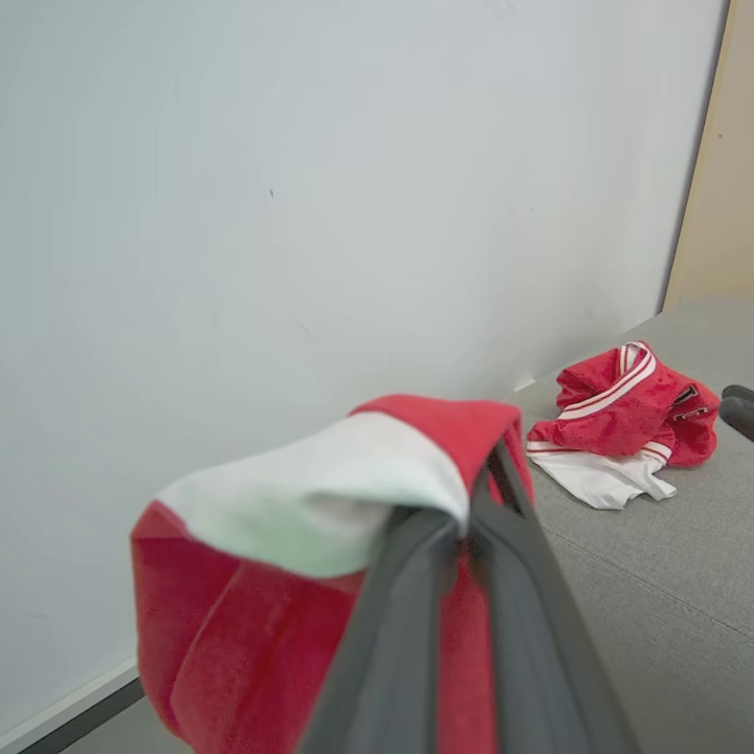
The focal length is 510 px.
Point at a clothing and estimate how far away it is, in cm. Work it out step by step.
Location: (633, 427)
Edges: (576, 497), (668, 368)
Apparent span = √((668 - 576)² + (497 - 368)²) = 158 px
Actual span ≈ 17.1 cm
Depth = focal length · actual span / apparent span = 510 · 17.1 / 158 = 55.2 cm
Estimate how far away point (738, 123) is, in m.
1.360
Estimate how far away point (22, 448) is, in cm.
47.7
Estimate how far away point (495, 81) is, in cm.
80.6
